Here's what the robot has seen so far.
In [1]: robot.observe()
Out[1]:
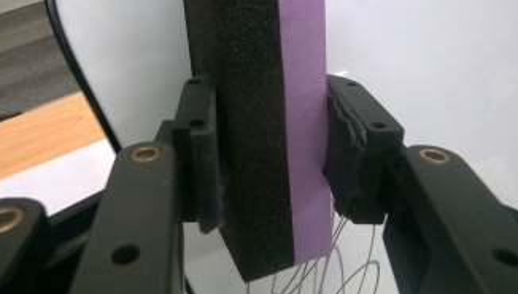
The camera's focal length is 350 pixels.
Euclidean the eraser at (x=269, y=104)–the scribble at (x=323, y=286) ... 12.3 cm.
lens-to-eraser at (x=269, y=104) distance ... 9.5 cm.
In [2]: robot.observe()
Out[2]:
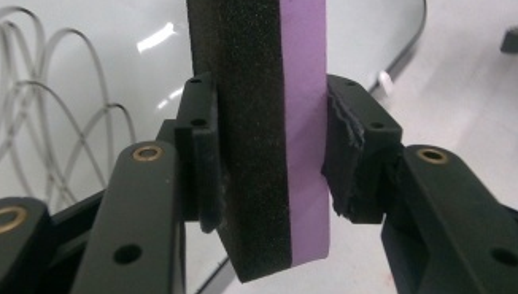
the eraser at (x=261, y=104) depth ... 9.6 cm.
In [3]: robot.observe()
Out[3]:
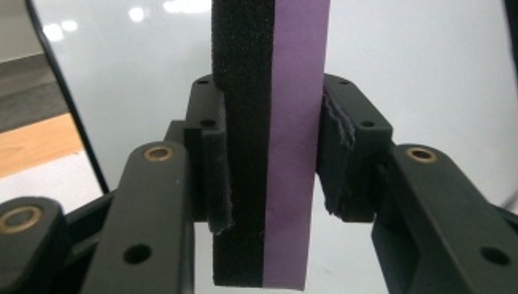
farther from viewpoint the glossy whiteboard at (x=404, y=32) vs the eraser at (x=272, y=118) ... The glossy whiteboard.
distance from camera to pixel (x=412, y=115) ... 27.5 cm.
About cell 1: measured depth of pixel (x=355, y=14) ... 15.0 cm.
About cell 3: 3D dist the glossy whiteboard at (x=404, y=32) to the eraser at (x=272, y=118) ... 21.5 cm.
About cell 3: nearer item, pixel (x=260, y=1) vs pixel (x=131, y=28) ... Pixel (x=260, y=1).
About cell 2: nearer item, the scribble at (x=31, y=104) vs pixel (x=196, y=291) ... The scribble at (x=31, y=104).
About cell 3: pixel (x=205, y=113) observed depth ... 8.6 cm.
